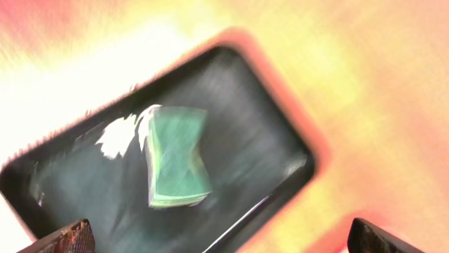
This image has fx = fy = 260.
Tell me the actual length of the green sponge. Report lengths in mm.
Answer:
108 millimetres.
What's the green sponge's width in mm?
Answer:
54 millimetres.
The green sponge @ (178, 184) from the black tray @ (63, 185), distance in mm?
Answer:
111 millimetres.
please estimate depth for the black tray
Report lengths in mm.
Answer:
246 millimetres.
